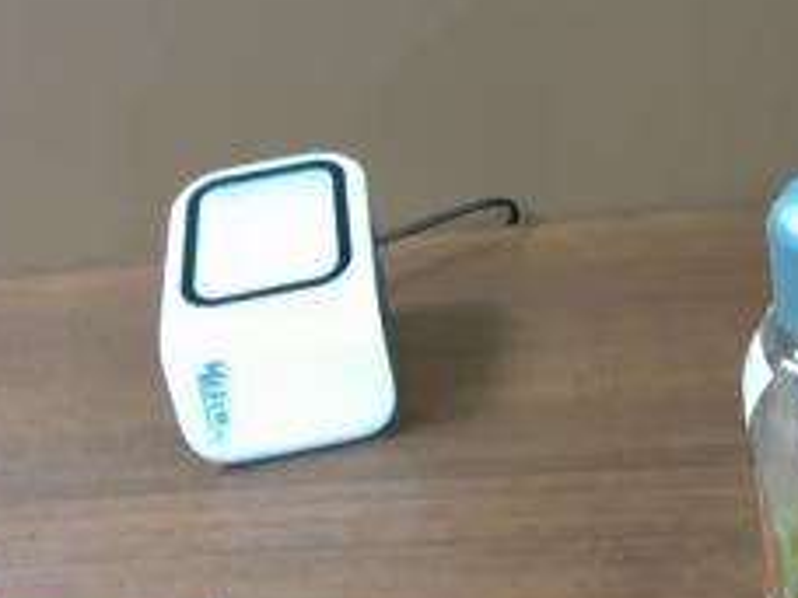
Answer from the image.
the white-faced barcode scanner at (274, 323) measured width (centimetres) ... 8.7
